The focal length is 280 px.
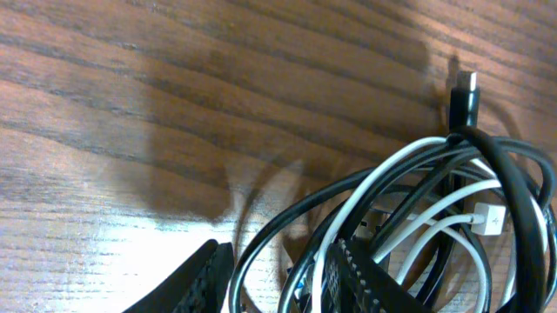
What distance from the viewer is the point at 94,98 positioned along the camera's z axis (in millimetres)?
89

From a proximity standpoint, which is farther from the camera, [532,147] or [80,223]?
[532,147]

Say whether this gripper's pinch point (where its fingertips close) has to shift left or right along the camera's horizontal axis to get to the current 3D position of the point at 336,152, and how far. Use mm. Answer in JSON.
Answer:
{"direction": "right", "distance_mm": 23}

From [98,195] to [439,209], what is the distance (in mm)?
126

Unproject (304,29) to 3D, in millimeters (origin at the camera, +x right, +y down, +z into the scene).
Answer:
(8, -45, 100)

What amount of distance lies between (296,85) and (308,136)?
0.066 ft

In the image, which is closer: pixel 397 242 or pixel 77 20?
pixel 77 20

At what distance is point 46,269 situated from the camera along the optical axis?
0.098m

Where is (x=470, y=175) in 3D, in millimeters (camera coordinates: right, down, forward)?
(80, 8, 118)

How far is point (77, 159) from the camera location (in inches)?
3.64

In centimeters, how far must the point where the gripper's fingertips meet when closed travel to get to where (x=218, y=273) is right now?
2.0

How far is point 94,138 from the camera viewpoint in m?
0.092

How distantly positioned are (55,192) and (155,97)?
0.046 m

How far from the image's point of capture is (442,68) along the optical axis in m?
0.117

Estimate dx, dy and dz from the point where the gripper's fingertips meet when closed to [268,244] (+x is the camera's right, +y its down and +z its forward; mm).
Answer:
(-4, 3, 22)

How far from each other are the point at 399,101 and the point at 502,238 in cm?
10.4

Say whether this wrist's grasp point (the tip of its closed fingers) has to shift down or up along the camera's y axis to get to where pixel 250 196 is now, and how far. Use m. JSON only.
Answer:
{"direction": "up", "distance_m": 0.019}

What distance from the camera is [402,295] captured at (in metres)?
0.061

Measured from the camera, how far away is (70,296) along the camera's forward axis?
0.336ft

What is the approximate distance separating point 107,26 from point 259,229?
87mm

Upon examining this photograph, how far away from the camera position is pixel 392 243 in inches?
4.16

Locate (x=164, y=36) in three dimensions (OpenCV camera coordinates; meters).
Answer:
(-0.037, -0.038, 0.090)

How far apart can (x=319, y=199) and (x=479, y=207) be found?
0.076 meters

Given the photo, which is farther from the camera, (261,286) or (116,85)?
(261,286)

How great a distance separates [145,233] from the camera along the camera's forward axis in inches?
4.08
